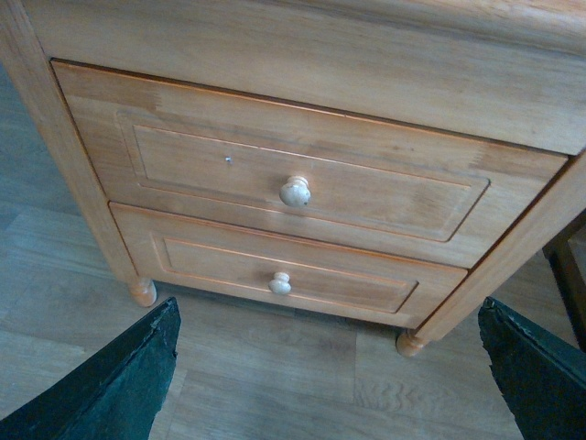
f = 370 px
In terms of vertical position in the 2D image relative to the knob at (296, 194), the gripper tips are further down.
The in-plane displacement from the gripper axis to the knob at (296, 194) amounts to 7 millimetres to the left and 55 millimetres down.
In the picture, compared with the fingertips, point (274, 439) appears lower.
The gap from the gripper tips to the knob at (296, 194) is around 194 millimetres.
